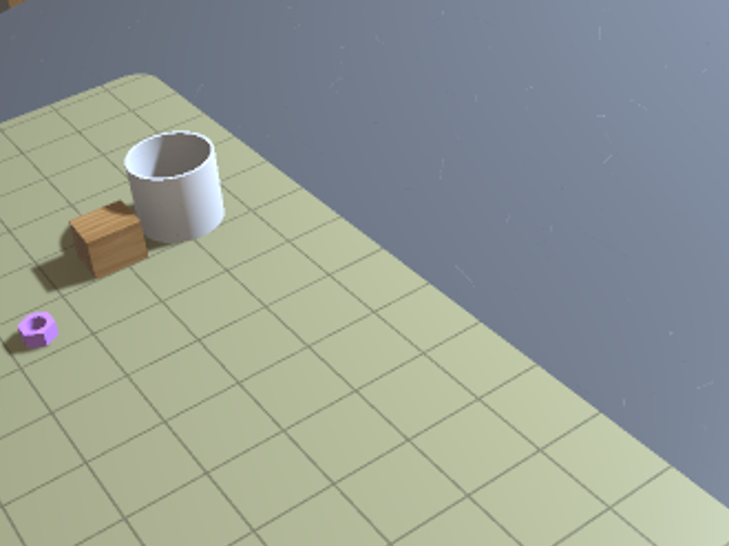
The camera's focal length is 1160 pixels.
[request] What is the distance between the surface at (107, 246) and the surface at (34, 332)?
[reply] 2 in.
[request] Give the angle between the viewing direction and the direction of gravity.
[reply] 52°.
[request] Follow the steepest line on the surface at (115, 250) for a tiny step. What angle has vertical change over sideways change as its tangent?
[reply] 90°.
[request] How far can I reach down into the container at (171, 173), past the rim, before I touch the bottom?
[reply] 1 in.
